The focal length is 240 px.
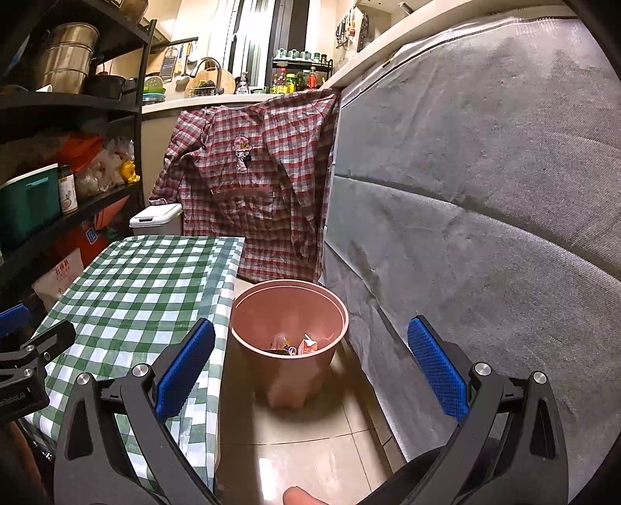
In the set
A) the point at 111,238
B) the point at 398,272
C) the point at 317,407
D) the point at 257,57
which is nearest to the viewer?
the point at 398,272

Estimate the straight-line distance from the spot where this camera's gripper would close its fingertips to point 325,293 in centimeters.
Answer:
43.6

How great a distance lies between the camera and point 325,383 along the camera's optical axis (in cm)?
60.5

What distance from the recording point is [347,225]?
0.54m

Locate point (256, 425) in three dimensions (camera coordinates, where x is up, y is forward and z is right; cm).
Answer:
(-41.8, 46.6, -13.2)

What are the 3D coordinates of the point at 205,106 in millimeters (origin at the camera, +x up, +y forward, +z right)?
(658, 835, -468)

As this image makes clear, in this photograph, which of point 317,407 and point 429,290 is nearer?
point 429,290

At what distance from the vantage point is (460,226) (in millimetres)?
202

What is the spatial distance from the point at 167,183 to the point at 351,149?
85.2 centimetres

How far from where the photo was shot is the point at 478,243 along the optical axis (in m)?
0.18

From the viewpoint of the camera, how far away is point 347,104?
51.6 centimetres

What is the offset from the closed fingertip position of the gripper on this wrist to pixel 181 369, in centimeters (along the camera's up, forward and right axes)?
(-0.8, -5.3, -5.2)

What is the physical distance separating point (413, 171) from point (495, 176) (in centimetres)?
13.7

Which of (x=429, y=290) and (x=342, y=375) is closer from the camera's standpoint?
(x=429, y=290)

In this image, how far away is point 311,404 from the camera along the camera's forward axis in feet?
1.76

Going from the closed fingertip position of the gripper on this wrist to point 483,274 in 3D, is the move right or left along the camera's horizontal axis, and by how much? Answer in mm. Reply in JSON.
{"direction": "right", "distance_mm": 154}

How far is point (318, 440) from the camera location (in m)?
0.45

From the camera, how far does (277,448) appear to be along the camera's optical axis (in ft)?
1.37

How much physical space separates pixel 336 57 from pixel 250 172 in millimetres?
1082

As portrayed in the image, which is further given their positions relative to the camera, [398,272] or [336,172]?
[336,172]

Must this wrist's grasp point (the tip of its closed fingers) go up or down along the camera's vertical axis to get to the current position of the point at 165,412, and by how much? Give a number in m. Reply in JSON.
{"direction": "down", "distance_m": 0.018}

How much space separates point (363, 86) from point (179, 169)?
0.85m

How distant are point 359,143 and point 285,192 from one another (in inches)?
14.55

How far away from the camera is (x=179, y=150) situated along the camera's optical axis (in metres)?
0.83

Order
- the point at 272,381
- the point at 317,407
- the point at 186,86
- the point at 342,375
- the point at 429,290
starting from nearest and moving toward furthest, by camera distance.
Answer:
1. the point at 429,290
2. the point at 272,381
3. the point at 317,407
4. the point at 342,375
5. the point at 186,86

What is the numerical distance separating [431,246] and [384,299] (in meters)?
0.14

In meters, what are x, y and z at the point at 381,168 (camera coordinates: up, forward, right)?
(0.145, 0.369, 0.119)
